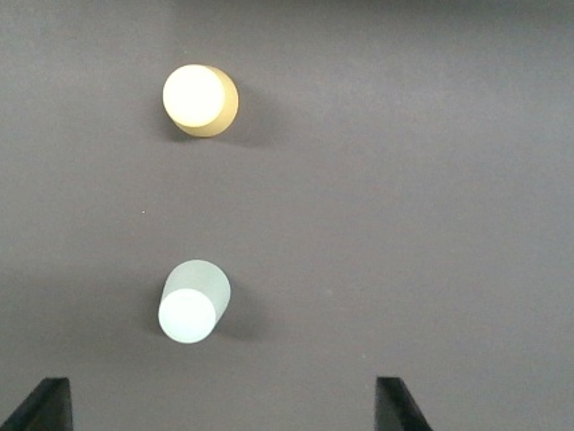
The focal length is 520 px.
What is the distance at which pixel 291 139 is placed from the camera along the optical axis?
0.570m

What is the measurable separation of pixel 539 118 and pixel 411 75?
0.485 ft

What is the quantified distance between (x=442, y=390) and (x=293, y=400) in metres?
0.174

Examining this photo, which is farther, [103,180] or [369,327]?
[369,327]

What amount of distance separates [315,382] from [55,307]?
0.315m

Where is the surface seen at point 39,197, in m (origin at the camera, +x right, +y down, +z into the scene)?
(-0.280, -0.020, 0.564)

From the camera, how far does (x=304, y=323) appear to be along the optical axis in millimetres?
600

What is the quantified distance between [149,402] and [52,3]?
1.524 ft

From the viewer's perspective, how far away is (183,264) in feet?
1.904

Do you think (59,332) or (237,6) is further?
(59,332)

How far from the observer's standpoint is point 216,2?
54.5 cm

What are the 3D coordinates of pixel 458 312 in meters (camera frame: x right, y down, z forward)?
(0.194, 0.111, 0.607)

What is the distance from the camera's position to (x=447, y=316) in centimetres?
60.7

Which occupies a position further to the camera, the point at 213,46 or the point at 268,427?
the point at 268,427

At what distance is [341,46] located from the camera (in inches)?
22.00

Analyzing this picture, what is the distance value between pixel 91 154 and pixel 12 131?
92 mm

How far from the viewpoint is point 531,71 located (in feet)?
1.878

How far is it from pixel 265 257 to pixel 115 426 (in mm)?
275

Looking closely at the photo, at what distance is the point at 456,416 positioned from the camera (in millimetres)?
625

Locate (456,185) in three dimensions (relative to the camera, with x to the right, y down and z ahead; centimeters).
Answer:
(18.6, -3.3, 58.6)

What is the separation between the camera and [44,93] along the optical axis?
54.9cm
